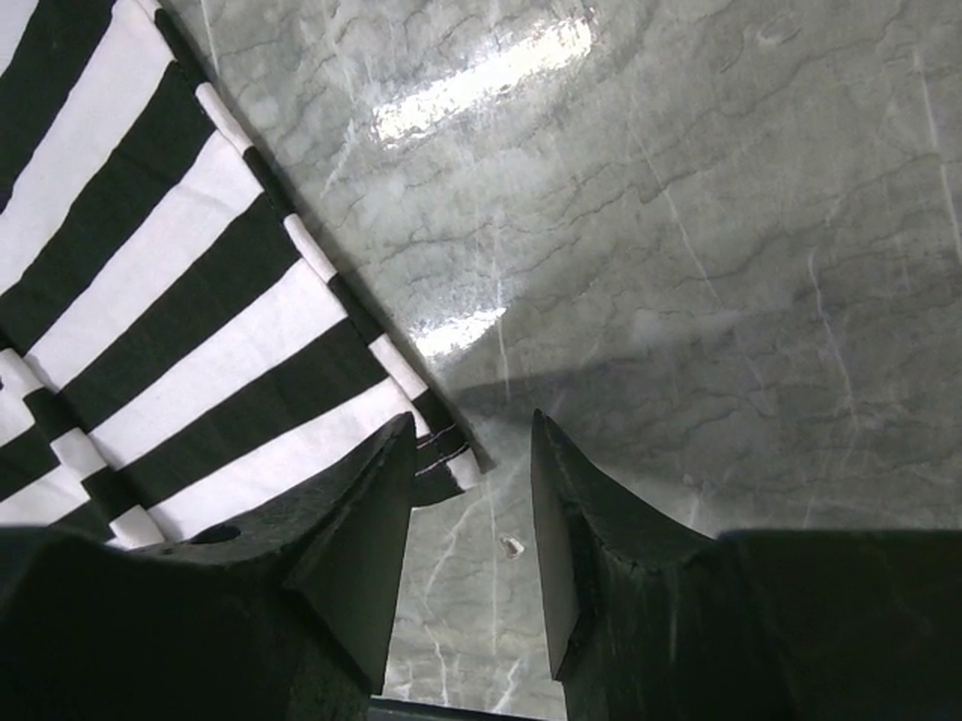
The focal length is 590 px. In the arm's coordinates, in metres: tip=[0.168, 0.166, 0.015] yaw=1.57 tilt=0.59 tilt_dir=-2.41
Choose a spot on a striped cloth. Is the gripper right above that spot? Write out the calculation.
Striped cloth: at (191, 361)
Going straight down, the gripper lands at: (485, 414)
Offset right in the picture ~ -0.104 m
Offset up in the picture ~ -0.003 m
Picture right, in the arm's axes = (cos(yaw), sin(yaw)) = (cos(1.57), sin(1.57)) = (0.001, 1.000)
Picture up, in the arm's axes = (-sin(yaw), cos(yaw)) = (-1.000, 0.001)
Move = offset right * picture right + offset up * picture up = -0.104 * (0.001, 1.000) + (-0.003) * (-1.000, 0.001) = (0.003, -0.104) m
Target = tip + move = (0.168, 0.166) + (0.003, -0.104) = (0.171, 0.062) m
Distance to move = sqrt(0.003**2 + (-0.104)**2) = 0.104 m
Lined up (within 0.02 m)? 0.104 >= 0.02, so no
